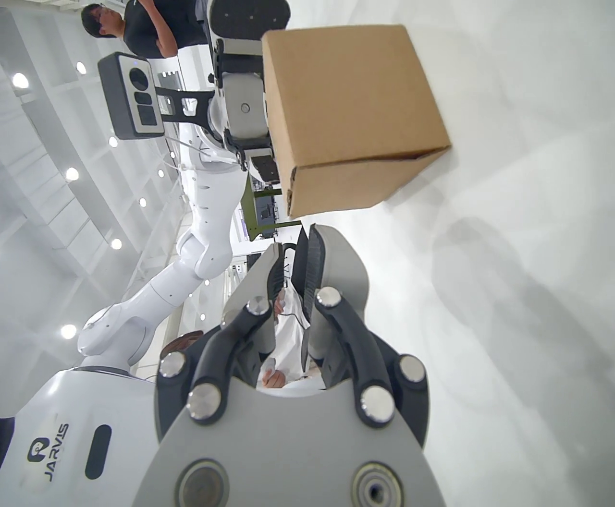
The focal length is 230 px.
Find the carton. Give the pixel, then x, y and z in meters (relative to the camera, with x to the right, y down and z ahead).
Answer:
[351, 110], at (0.023, -0.062, 0.110)

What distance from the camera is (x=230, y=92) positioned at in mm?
200

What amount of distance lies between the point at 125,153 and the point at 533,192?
6.198m

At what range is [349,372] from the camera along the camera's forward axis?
65 millimetres

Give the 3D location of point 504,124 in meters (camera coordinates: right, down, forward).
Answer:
(0.077, -0.043, 0.083)

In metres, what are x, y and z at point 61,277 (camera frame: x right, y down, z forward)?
(-3.918, 0.670, 3.358)

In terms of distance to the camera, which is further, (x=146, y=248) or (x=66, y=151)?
(x=146, y=248)

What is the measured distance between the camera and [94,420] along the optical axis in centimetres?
29.8

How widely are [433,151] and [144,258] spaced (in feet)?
19.783

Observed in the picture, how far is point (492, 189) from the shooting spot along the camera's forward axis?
3.68 inches

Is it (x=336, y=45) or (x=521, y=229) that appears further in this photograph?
(x=336, y=45)

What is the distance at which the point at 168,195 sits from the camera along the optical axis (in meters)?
5.907

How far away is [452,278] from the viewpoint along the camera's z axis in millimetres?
126

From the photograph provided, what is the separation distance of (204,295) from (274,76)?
587.3 cm

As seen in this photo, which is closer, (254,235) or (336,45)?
(336,45)

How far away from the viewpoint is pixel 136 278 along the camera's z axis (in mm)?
4638

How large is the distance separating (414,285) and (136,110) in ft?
0.876

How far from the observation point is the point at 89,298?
370.4 cm
